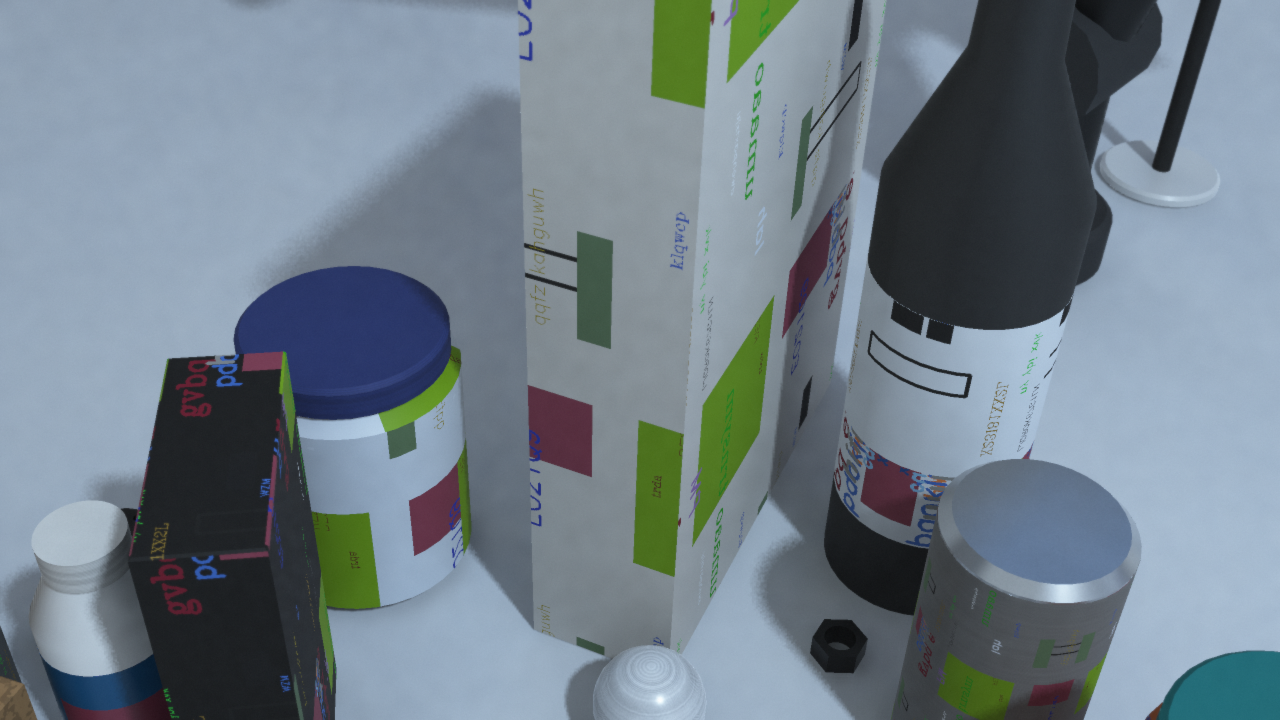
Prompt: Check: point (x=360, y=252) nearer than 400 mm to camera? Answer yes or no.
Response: No.

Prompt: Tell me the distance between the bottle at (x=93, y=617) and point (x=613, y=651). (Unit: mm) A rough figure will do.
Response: 199 mm.

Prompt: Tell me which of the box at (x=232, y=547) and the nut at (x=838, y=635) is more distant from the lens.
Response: The nut.

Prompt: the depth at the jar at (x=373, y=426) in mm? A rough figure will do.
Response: 526 mm.

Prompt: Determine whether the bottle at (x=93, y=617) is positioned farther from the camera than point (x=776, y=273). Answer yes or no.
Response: No.

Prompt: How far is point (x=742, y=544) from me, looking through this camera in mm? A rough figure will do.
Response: 623 mm.

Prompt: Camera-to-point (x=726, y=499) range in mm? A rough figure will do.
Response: 570 mm.

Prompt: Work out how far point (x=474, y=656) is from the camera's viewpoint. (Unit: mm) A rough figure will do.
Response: 570 mm.

